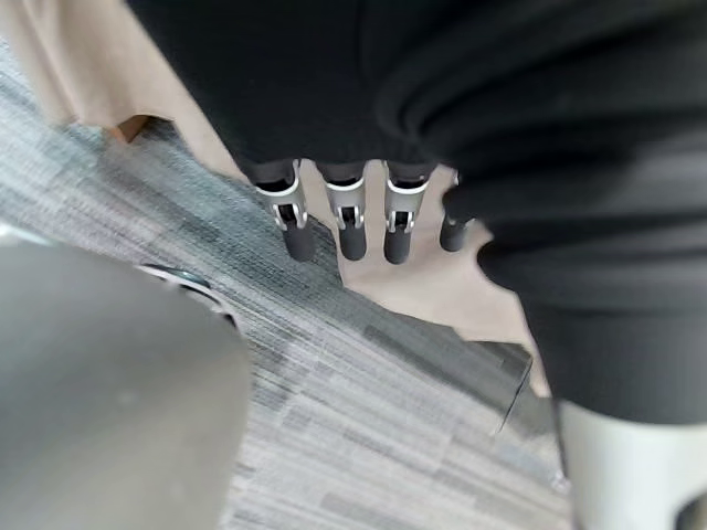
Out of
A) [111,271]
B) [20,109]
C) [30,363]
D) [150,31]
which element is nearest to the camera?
[150,31]

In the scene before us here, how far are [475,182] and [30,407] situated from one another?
135mm

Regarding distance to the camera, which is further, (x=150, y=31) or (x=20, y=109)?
(x=20, y=109)

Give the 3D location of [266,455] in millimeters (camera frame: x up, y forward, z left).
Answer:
(-311, 581, 166)

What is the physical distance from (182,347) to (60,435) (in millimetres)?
49

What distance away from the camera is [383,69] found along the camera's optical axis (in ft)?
0.19

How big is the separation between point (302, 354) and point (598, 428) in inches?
21.28

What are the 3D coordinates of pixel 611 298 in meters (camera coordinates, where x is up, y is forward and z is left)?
(-0.004, 0.058, -0.043)

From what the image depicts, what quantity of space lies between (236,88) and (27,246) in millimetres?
123

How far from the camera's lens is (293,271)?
565 millimetres

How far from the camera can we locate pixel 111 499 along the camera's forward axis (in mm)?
101

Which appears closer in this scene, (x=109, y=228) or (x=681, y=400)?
(x=681, y=400)

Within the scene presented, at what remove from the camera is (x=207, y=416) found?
0.14 meters

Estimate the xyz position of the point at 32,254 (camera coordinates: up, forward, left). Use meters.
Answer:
(0.008, 0.127, 0.126)

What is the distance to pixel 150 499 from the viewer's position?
11.1 cm

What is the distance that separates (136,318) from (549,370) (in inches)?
5.72

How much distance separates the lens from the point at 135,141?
1.561ft

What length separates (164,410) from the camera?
0.408 ft

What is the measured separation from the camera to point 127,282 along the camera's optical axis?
0.14m

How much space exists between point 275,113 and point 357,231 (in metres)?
0.10

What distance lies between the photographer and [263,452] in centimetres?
58.0

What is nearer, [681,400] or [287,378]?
[681,400]

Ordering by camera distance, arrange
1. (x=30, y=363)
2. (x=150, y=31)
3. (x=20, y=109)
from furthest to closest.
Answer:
(x=20, y=109) > (x=30, y=363) > (x=150, y=31)
